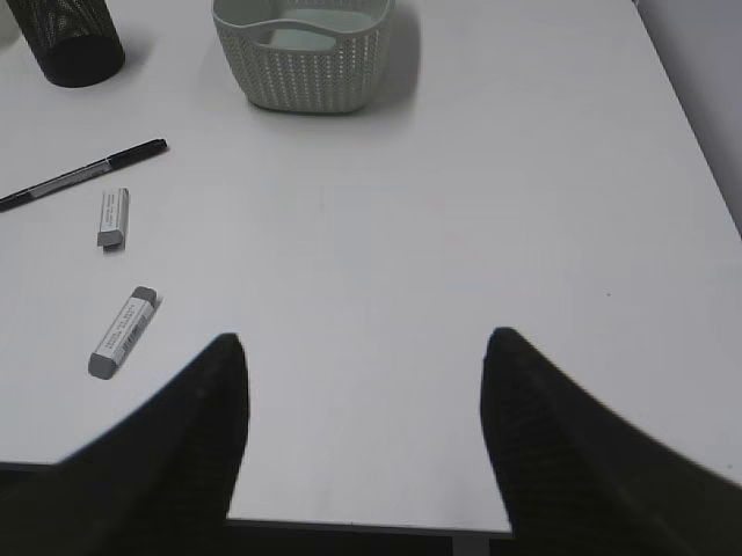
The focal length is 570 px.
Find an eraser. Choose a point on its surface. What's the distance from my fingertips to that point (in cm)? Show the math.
Where the fingertips would meet: at (368, 375), depth ≈ 12.1 cm
Eraser: at (132, 319), depth ≈ 38.4 cm
Forward = object depth - fingertip depth = 38.4 - 12.1 = 26.3 cm
Right of the fingertips ≈ -16.0 cm
Down from the fingertips ≈ 1.7 cm
Distance = sqrt(forward^2 + right^2 + down^2) = sqrt(26.3^2 + (-16.0)^2 + 1.7^2) = 30.8 cm
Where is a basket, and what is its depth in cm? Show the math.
Location: (299, 55)
Edge pixels: (226, 56), (387, 56)
Size in the image = 387 - 226 = 161 px
True size ≈ 13.8 cm
Depth = focal length * true size / size in the image = 570 * 13.8 / 161 = 48.9 cm
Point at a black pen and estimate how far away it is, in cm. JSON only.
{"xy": [147, 150], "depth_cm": 49.1}
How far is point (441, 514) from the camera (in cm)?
32.0
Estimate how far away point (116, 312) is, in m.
0.399
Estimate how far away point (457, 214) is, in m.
0.457
